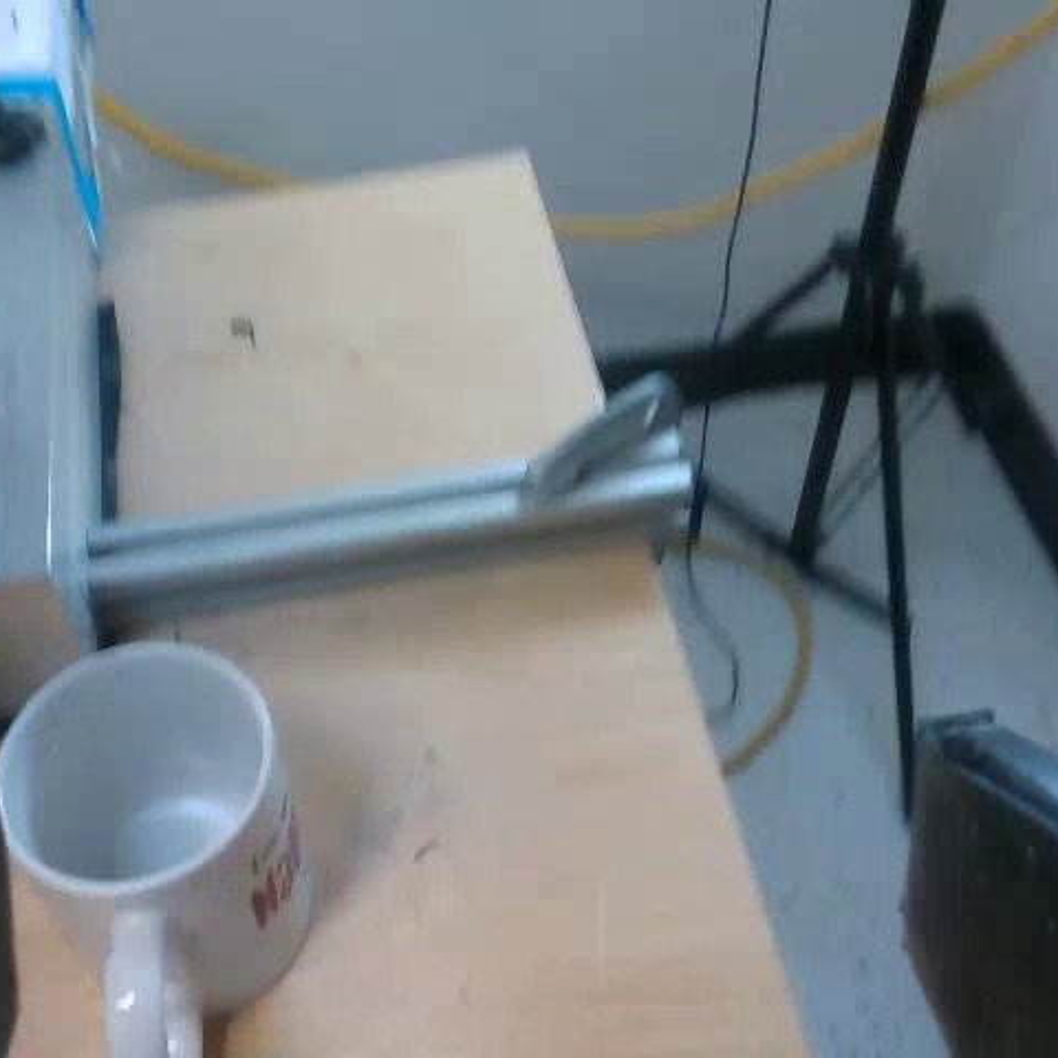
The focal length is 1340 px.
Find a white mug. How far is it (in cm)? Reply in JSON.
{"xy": [144, 805], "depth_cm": 44.7}
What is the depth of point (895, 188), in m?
1.074
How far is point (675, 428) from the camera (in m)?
0.540
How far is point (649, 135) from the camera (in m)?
1.321
